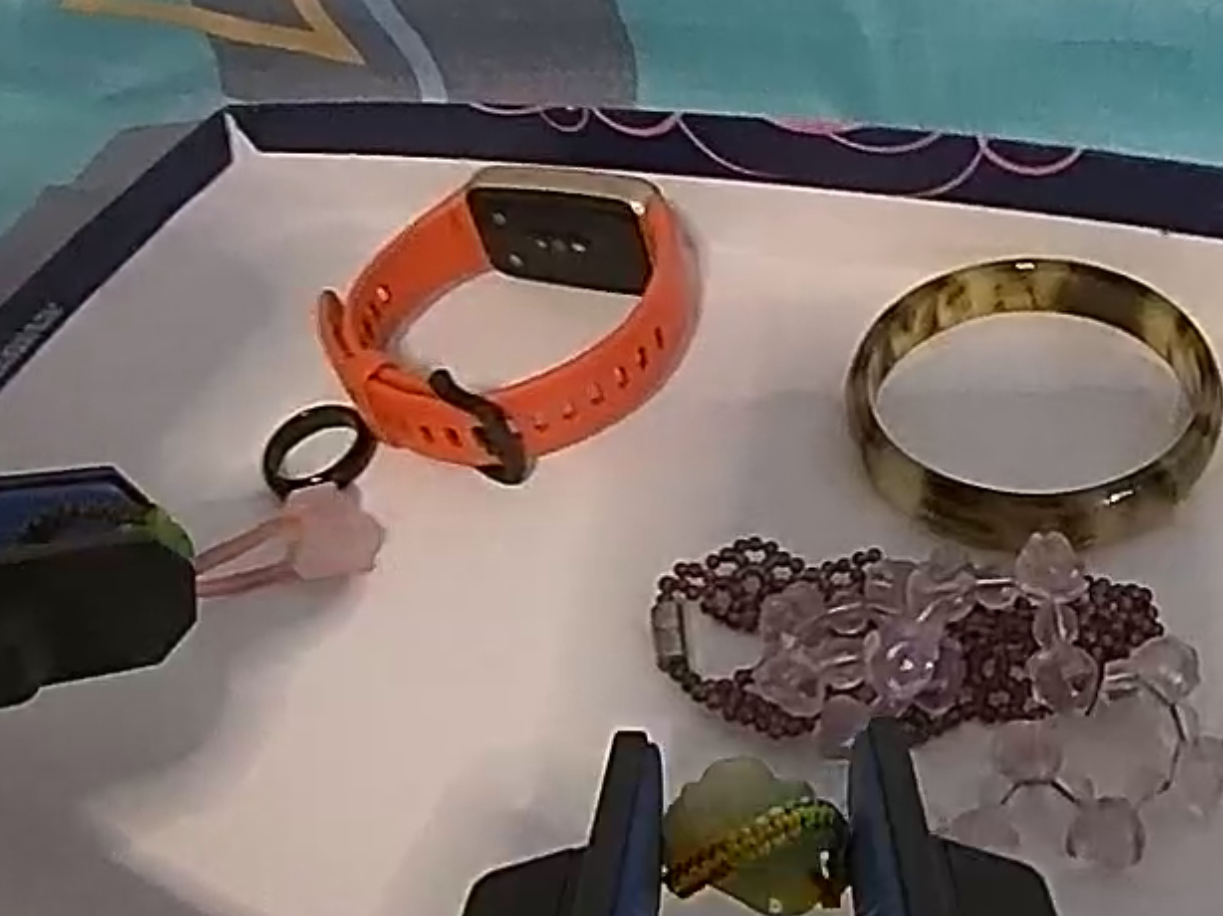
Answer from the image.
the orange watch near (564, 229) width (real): 6.6 cm
